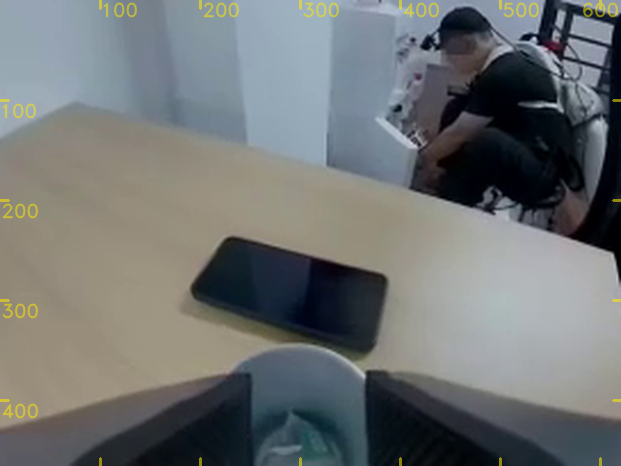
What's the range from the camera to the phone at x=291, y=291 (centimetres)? 28.9
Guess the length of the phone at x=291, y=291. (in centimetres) 16.1
